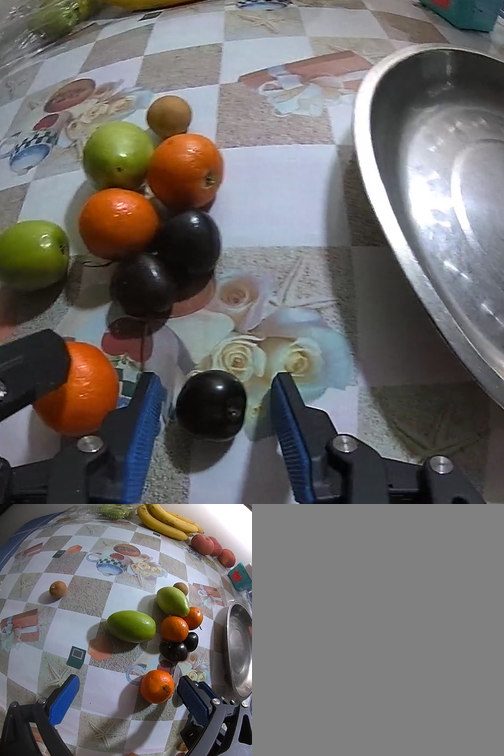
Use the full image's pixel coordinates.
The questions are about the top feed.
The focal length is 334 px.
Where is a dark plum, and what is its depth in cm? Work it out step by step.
Pixel: (210, 404)
Opposite edges: (178, 396), (245, 411)
Apparent size = sqrt((245 - 178)^2 + (411 - 396)^2) = 69 px
True size ≈ 2.6 cm
Depth = focal length * true size / apparent size = 334 * 2.6 / 69 = 12.6 cm
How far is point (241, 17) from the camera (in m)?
0.218
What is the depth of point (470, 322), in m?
0.117
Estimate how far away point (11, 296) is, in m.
0.175
